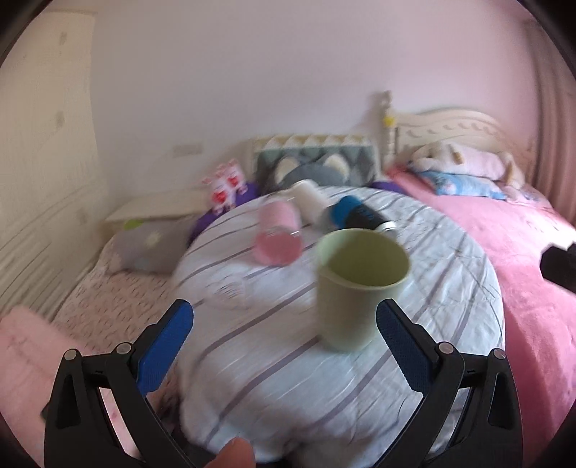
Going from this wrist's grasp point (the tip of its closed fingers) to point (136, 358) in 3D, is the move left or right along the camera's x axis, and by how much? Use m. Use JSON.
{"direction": "left", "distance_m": 0.056}

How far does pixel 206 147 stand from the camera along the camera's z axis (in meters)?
1.335

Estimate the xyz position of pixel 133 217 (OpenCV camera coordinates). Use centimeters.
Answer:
(-97.5, -12.1, 120.4)

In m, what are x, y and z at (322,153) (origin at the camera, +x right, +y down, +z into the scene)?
(0.208, -0.446, 1.124)

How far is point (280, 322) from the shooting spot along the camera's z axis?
0.750 feet

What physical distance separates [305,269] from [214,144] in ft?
4.262

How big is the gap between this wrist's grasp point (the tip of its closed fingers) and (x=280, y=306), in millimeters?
128

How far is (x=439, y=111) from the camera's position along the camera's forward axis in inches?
39.68

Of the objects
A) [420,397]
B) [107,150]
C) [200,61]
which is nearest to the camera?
[420,397]

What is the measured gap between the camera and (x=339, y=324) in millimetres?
164

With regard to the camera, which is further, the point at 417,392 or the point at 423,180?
the point at 423,180

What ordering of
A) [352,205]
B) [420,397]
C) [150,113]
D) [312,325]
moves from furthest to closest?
[150,113]
[352,205]
[312,325]
[420,397]

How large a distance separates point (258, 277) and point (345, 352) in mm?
154

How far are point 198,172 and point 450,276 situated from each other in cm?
153.1

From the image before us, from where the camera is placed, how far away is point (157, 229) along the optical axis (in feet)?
3.414

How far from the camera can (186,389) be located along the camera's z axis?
212 millimetres

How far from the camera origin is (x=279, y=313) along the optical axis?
0.786 ft

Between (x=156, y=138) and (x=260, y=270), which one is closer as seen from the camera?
(x=260, y=270)

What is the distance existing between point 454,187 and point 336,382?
120.9cm

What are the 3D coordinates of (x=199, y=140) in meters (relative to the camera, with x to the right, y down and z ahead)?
(-0.563, -0.644, 1.316)

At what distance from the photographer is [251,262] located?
0.325m

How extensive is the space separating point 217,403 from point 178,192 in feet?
5.211

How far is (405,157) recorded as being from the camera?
1.202m

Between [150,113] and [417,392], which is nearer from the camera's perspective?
[417,392]

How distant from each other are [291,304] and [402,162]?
1.347 meters

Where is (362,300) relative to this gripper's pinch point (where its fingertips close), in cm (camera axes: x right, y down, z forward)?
(5.4, 0.9, 0.9)

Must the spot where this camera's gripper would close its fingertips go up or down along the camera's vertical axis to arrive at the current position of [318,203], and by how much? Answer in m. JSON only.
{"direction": "up", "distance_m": 0.093}
